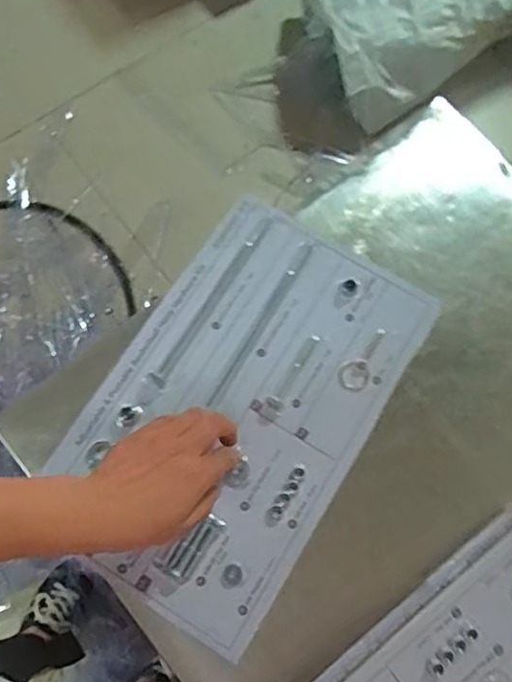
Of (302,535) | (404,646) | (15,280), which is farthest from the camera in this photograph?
(15,280)

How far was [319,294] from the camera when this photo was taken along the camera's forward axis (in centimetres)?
67.9

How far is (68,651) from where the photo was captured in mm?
657

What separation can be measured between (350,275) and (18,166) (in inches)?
54.01

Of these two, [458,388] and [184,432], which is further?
[458,388]

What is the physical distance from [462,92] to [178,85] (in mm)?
879

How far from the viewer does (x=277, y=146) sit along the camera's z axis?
182.5 centimetres

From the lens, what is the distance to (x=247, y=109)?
1874mm

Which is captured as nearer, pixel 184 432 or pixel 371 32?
pixel 184 432

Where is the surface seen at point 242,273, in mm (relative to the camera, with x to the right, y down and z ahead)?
(-15, -71, 678)

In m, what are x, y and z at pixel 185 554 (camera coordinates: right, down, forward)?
(-0.065, 0.197, 0.569)

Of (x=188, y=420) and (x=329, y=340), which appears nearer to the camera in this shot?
(x=188, y=420)

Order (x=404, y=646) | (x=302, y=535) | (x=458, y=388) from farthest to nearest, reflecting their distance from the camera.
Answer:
(x=458, y=388)
(x=302, y=535)
(x=404, y=646)

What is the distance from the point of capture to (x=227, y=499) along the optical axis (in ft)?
1.960

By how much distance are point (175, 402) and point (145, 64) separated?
5.344 feet

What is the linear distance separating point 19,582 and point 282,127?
137.3cm

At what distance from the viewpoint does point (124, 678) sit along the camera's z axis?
48.62 inches

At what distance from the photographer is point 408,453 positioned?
0.623m

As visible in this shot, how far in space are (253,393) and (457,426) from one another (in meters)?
0.210

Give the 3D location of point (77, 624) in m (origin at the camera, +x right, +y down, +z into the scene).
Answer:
(-0.376, 0.595, 1.282)

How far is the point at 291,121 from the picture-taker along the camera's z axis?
6.007 ft

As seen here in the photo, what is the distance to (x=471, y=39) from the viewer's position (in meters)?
1.811

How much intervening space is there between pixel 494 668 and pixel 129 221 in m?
1.443
